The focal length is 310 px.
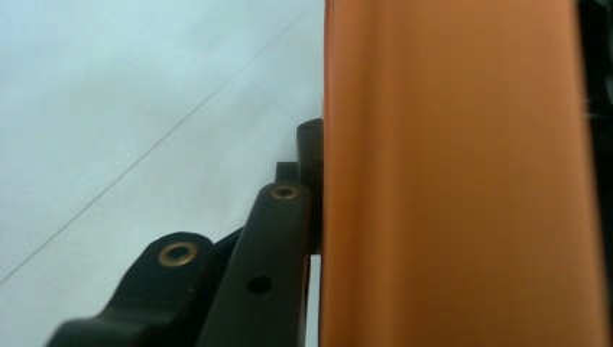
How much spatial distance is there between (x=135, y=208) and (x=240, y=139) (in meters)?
0.099

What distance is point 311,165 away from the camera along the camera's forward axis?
0.326ft

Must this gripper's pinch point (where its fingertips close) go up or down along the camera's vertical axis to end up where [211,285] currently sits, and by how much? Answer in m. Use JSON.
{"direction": "down", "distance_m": 0.028}

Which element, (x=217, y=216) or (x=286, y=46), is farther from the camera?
(x=286, y=46)

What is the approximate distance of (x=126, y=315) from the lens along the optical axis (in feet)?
0.170

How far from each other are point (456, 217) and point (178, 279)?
5.2 centimetres

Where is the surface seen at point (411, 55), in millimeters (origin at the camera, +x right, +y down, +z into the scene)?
(20, -23, 61)

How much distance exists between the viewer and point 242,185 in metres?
0.242

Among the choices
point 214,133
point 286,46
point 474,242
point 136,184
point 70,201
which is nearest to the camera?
point 474,242

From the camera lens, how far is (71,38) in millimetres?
213

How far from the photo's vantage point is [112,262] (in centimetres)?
17.2

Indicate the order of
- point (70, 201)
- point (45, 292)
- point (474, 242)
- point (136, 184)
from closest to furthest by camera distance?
point (474, 242) → point (45, 292) → point (70, 201) → point (136, 184)

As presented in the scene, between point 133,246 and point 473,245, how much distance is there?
0.185 meters

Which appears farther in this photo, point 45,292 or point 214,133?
point 214,133

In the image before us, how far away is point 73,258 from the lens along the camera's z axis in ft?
0.534

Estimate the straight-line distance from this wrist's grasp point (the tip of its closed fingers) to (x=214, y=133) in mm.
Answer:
162

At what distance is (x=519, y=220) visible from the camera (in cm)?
5.2

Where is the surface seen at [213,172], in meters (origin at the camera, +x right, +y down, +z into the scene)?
(-0.069, -0.001, 0.232)

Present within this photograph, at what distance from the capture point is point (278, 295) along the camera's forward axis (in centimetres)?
5.7

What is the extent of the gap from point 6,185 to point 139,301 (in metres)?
0.163

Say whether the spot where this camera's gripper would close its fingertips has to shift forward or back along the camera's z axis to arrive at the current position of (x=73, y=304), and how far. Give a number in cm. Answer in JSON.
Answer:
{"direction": "forward", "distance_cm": 4.8}

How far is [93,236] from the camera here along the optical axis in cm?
17.2

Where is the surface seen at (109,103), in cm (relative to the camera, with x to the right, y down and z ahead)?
(-13.2, -4.7, 20.9)

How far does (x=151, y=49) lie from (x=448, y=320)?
272 millimetres

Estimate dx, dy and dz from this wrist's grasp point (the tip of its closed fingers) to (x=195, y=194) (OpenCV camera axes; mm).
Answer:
(-82, 19, 110)

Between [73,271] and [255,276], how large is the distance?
0.152 meters

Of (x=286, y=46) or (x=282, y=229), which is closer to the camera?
(x=282, y=229)
